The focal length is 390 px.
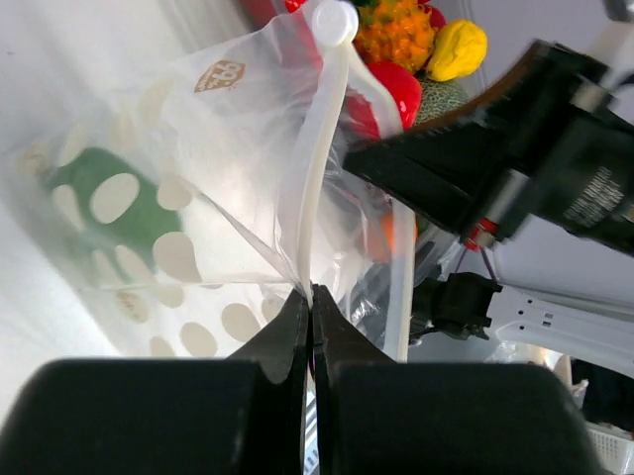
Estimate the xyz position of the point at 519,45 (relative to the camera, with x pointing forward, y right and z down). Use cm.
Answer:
(58.3, 30.7, -30.0)

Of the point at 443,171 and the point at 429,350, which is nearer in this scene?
the point at 443,171

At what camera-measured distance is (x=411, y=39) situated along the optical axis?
40.3 centimetres

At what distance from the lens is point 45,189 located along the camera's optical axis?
0.847ft

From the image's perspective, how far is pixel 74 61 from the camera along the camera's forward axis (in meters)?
0.29

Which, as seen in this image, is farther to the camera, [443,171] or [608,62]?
[443,171]

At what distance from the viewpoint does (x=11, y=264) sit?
0.914ft

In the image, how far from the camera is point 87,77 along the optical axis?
29.8cm

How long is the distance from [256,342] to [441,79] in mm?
432

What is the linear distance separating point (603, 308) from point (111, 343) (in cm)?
84.9

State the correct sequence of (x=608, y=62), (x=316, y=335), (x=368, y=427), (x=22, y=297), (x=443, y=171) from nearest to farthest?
(x=368, y=427) < (x=316, y=335) < (x=608, y=62) < (x=443, y=171) < (x=22, y=297)

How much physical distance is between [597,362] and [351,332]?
0.46 metres

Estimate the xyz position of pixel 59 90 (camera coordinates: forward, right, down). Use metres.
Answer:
(0.287, -0.194, -0.113)

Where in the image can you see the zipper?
[319, 159]

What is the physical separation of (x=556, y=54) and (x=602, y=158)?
0.05 m

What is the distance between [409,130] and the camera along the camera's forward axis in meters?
0.22

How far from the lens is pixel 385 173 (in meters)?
0.23

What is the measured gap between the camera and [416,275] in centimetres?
60.1
